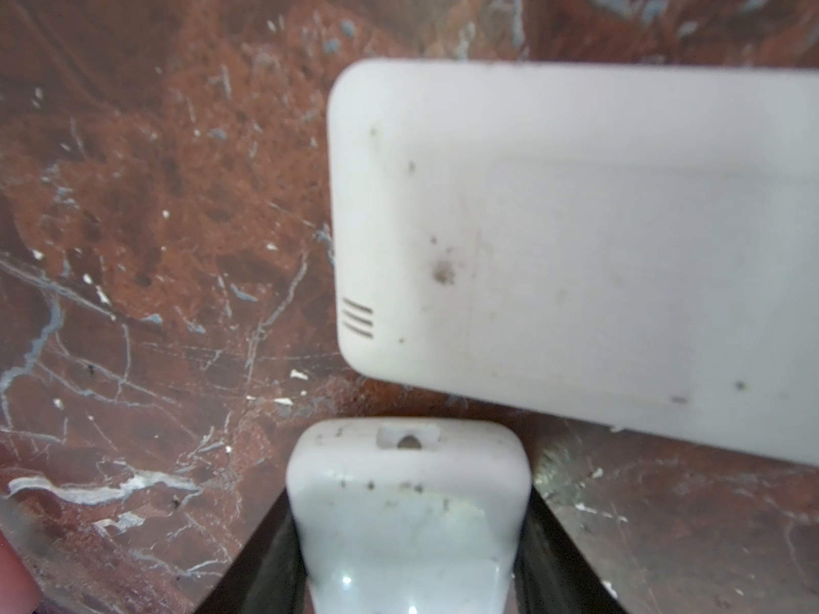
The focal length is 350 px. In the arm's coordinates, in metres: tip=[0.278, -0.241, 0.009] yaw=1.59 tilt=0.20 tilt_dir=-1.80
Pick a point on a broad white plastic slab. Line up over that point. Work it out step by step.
Broad white plastic slab: pixel (408, 519)
Spot straight below the gripper: (413, 505)
Error right in the picture ≈ 0.001 m
Error up in the picture ≈ 0.014 m (measured parallel to the ground, though from here the point appears below the landing spot)
Picture right, in the arm's axes = (cos(yaw), sin(yaw)) = (cos(1.59), sin(1.59)) = (-0.019, 1.000)
Picture up, in the arm's axes = (-sin(yaw), cos(yaw)) = (-1.000, -0.019)
Move = error right × picture right + error up × picture up = 0.001 × (-0.019, 1.000) + 0.014 × (-1.000, -0.019) = (-0.014, 0.001) m
Target = tip + move = (0.278, -0.241) + (-0.014, 0.001) = (0.264, -0.240) m
Length of the move = √((-0.014)² + 0.001²) = 0.014 m
Lined up before the move (within 0.02 m)? 0.014 < 0.02, so yes
